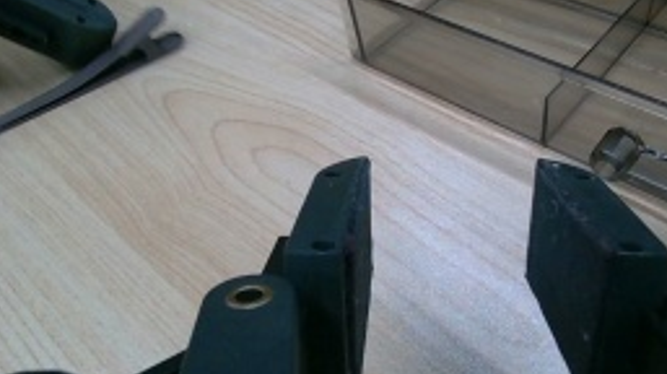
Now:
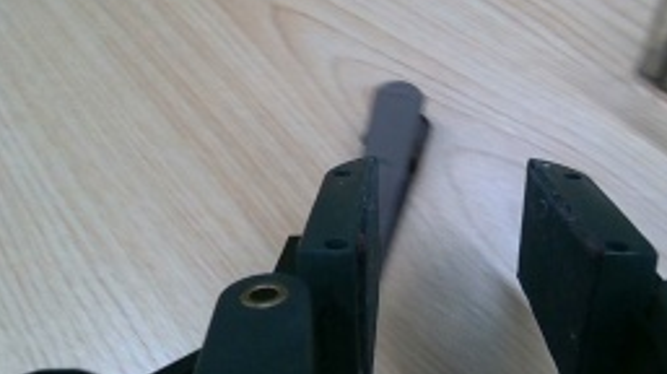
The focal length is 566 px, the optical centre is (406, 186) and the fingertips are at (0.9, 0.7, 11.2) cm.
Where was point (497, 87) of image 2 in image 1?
[256, 79]
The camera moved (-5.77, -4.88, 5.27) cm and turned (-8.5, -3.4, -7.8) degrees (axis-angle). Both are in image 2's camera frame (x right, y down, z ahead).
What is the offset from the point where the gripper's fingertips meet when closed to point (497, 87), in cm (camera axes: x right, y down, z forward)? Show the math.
Match in image 1: (256, 79)
Lens distortion: small
Without the rotation = (256, 79) rotated by (8.5, 3.4, 7.8) degrees = (308, -27)
Disparity in x = 308 - 497 = -189 px
Pixels from centre = 308 - 406 = -98 px
Depth = (focal length × move right - pixels from centre × move ahead) / disparity = (566 × (-5.77) - (-98) × 5.27) / (-189) = (-3265.82 - (-516.46)) / (-189) = -2749.36 / (-189) = 14.5 cm
Right of the camera = (x - centre x) × depth / focal length = (497 - 406) × 14.5 / 566 = 2.3 cm
Down from the camera = (y - centre y) × depth / focal length = (87 - 186) × 14.5 / 566 = -2.5 cm
From the fingertips = (right, down, depth) - fingertips = (2.3, -2.5, 14.5) - (0.9, 0.7, 11.2) = (1.4, -3.2, 3.3) cm
Between the fingers? no
